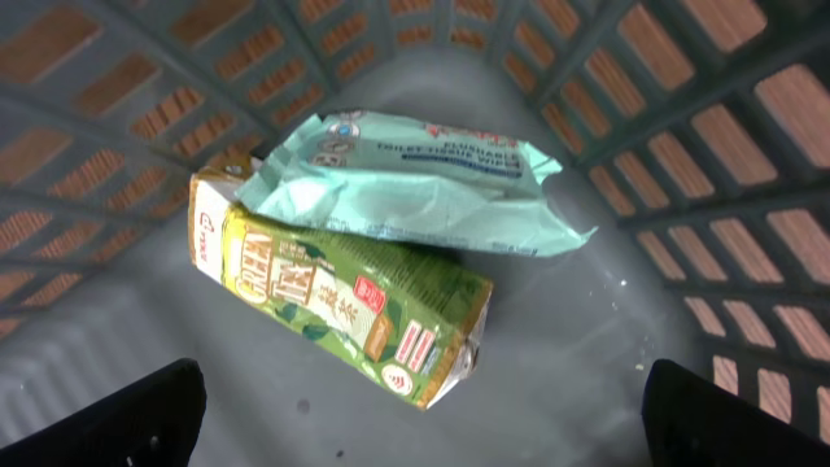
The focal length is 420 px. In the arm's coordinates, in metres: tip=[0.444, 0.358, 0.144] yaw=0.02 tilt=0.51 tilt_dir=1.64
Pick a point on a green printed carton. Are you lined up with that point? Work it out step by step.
Green printed carton: pixel (376, 299)
Where the gripper would land: (418, 332)
Gap right in the picture ≈ -0.017 m
Gap up in the picture ≈ 0.011 m
Picture right, in the arm's axes = (cos(yaw), sin(yaw)) = (cos(0.02), sin(0.02)) = (1.000, 0.020)
Picture up, in the arm's axes = (-sin(yaw), cos(yaw)) = (-0.020, 1.000)
Move = gap right × picture right + gap up × picture up = -0.017 × (1.000, 0.020) + 0.011 × (-0.020, 1.000) = (-0.017, 0.011) m
New position = tip + move = (0.444, 0.358) + (-0.017, 0.011) = (0.427, 0.369) m
Length of the move = √((-0.017)² + 0.011²) = 0.02025 m
Lined up (within 0.02 m)? 0.02025 ≥ 0.02, so no
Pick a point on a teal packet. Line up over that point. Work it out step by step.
Teal packet: pixel (384, 177)
Where the gripper would land: (418, 332)
Gap right in the picture ≈ -0.013 m
Gap up in the picture ≈ 0.058 m
Picture right, in the arm's axes = (cos(yaw), sin(yaw)) = (cos(0.02), sin(0.02)) = (1.000, 0.020)
Picture up, in the arm's axes = (-sin(yaw), cos(yaw)) = (-0.020, 1.000)
Move = gap right × picture right + gap up × picture up = -0.013 × (1.000, 0.020) + 0.058 × (-0.020, 1.000) = (-0.014, 0.058) m
New position = tip + move = (0.444, 0.358) + (-0.014, 0.058) = (0.430, 0.416) m
Length of the move = √((-0.014)² + 0.058²) = 0.060 m
Lined up to begin with (within 0.02 m)? 0.060 ≥ 0.02, so no
